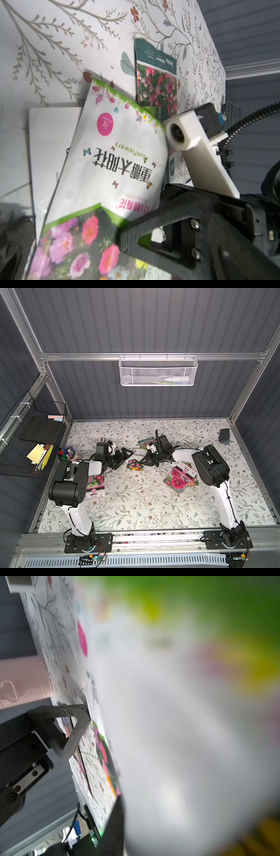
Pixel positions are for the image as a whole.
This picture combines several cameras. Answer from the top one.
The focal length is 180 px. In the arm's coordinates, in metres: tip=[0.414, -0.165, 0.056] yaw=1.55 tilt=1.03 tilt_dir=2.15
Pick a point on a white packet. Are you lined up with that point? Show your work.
White packet: pixel (49, 144)
Where the gripper would land if it went straight down: (70, 207)
Error right in the picture: about -0.015 m
Error up in the picture: about 0.040 m
Picture right, in the arm's axes = (cos(yaw), sin(yaw)) = (cos(1.55), sin(1.55)) = (0.021, 1.000)
Picture up, in the arm's axes = (-sin(yaw), cos(yaw)) = (-1.000, 0.021)
Move = error right * picture right + error up * picture up = -0.015 * (0.021, 1.000) + 0.040 * (-1.000, 0.021) = (-0.040, -0.014) m
New position = tip + move = (0.414, -0.165) + (-0.040, -0.014) = (0.374, -0.179) m
Distance to move = sqrt((-0.040)^2 + (-0.014)^2) = 0.042 m
Lined up (within 0.02 m)? 0.042 >= 0.02, so no
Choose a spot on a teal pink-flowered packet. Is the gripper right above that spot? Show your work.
Teal pink-flowered packet: pixel (155, 86)
Where the gripper would land if it went straight down: (70, 207)
Error right in the picture: about 0.126 m
Error up in the picture: about 0.098 m
Picture right, in the arm's axes = (cos(yaw), sin(yaw)) = (cos(1.55), sin(1.55)) = (0.021, 1.000)
Picture up, in the arm's axes = (-sin(yaw), cos(yaw)) = (-1.000, 0.021)
Move = error right * picture right + error up * picture up = 0.126 * (0.021, 1.000) + 0.098 * (-1.000, 0.021) = (-0.095, 0.128) m
New position = tip + move = (0.414, -0.165) + (-0.095, 0.128) = (0.319, -0.037) m
Distance to move = sqrt((-0.095)^2 + 0.128^2) = 0.159 m
Lined up (within 0.02 m)? 0.159 >= 0.02, so no
